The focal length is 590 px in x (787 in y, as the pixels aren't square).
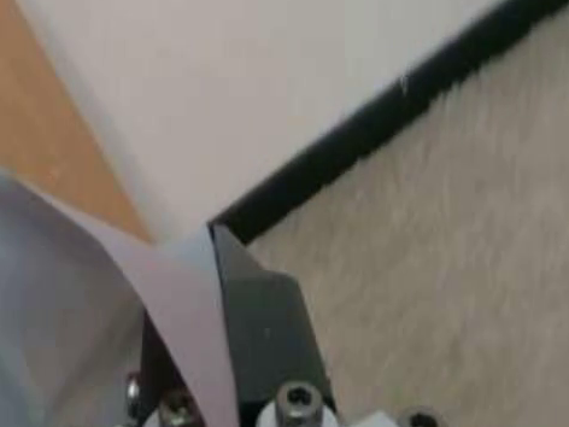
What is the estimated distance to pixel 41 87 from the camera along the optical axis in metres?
0.553

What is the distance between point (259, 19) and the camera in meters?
0.738

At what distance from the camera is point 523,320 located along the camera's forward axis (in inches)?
24.16

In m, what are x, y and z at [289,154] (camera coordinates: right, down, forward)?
(0.004, -0.061, 0.832)

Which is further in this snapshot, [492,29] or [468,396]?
[492,29]

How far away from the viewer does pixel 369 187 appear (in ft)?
2.642

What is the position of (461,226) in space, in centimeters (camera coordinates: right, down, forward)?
(19.4, 1.1, 71.0)

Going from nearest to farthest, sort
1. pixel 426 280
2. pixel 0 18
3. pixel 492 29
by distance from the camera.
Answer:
pixel 0 18 < pixel 426 280 < pixel 492 29

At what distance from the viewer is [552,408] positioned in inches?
21.79

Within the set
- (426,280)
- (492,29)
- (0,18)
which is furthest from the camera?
(492,29)

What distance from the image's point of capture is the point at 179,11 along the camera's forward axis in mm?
697

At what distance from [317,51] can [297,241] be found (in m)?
0.190

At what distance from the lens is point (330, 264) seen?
29.79 inches

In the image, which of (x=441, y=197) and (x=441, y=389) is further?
(x=441, y=197)

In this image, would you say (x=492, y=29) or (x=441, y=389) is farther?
(x=492, y=29)

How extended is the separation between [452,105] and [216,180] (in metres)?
0.322

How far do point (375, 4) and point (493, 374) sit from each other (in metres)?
0.378

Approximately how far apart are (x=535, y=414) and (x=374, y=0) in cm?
41.8

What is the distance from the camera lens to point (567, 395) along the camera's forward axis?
556 mm

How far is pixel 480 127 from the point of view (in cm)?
78.6

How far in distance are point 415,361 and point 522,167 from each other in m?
0.224

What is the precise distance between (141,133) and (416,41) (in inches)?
14.93

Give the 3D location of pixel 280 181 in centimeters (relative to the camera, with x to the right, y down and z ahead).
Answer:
(-0.9, -3.4, 84.2)
